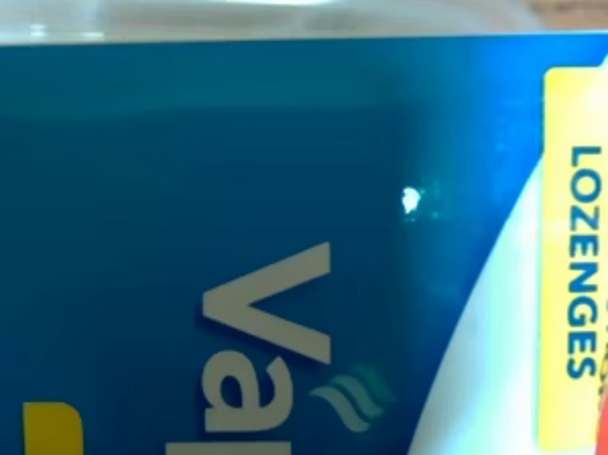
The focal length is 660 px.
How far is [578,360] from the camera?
0.062m

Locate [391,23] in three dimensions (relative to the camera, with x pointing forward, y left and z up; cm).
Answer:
(20.3, -2.5, 6.0)

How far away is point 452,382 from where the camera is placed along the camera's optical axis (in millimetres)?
59

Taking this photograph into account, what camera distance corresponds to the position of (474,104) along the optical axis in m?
0.059

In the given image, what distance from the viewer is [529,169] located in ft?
0.197

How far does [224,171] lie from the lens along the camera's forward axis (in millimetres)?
56

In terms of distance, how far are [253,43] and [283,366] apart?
1.09 inches

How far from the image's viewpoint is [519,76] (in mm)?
60

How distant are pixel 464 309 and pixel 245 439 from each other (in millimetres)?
22

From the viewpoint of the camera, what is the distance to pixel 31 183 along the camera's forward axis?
2.14 inches

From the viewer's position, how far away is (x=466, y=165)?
0.059 metres

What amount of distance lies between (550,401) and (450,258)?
16mm

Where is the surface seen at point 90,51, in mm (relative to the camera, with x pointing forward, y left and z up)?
(55, 18, 15)

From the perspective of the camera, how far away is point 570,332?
0.061 metres

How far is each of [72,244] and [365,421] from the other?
30 mm

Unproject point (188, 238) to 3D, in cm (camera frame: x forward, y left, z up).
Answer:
(5.6, 1.0, -0.1)
